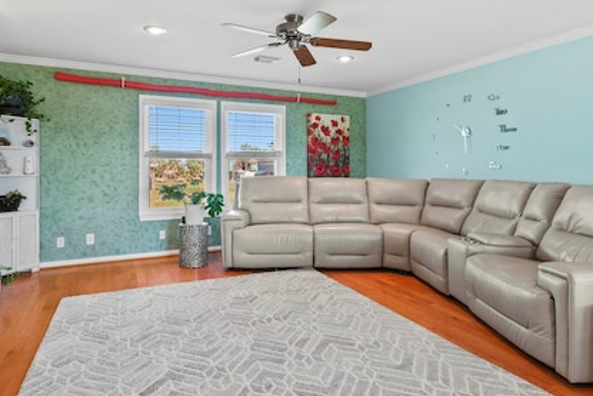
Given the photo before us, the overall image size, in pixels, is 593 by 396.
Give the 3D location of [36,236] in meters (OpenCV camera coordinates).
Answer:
(-2.78, 0.39, 4.08)

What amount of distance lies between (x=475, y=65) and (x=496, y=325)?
297 centimetres

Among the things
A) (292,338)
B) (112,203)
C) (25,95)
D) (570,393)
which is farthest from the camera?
(112,203)

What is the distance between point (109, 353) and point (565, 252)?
3.11m

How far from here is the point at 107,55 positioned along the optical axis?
4046mm

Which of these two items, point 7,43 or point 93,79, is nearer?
point 7,43

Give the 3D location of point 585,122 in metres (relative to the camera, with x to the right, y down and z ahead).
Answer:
(2.55, -0.68, 3.36)

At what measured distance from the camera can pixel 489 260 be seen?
2.82 m

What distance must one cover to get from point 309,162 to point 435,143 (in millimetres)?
1874

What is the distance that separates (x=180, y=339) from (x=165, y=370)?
380mm

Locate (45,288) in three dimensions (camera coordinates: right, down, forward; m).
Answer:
(-2.41, 0.85, 3.71)

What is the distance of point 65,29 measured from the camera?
3264mm

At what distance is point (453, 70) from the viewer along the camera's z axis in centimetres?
456

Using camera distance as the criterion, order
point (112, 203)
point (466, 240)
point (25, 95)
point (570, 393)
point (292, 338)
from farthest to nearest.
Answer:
point (112, 203) > point (25, 95) > point (466, 240) > point (292, 338) > point (570, 393)

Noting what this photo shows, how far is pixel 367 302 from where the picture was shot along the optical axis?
10.9 ft

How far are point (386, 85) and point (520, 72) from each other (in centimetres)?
203

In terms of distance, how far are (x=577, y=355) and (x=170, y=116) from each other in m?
4.59

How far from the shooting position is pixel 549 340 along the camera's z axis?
2214mm

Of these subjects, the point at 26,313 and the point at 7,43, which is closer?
the point at 26,313

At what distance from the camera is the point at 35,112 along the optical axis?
4162 millimetres

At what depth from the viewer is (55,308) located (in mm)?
3191

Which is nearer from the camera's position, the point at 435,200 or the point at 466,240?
the point at 466,240

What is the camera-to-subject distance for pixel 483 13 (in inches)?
117
